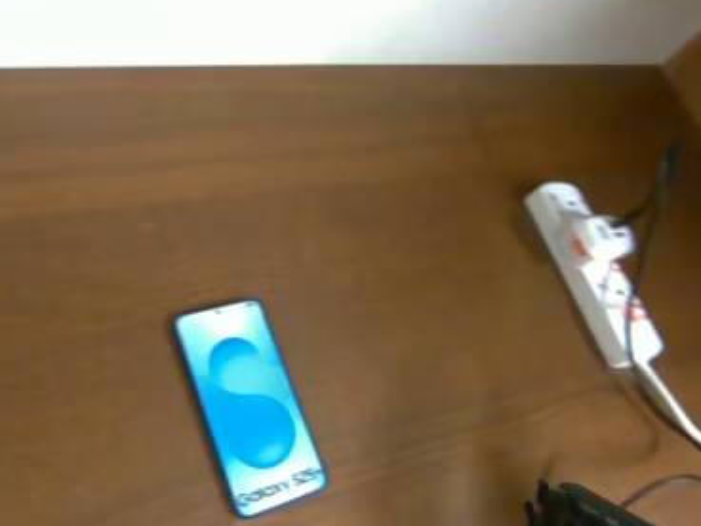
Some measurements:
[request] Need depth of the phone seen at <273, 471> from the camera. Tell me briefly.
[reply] 453 millimeters.
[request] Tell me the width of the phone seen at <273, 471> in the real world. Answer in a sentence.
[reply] I'd put it at 72 millimeters.
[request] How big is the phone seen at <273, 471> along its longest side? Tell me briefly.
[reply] around 156 millimeters
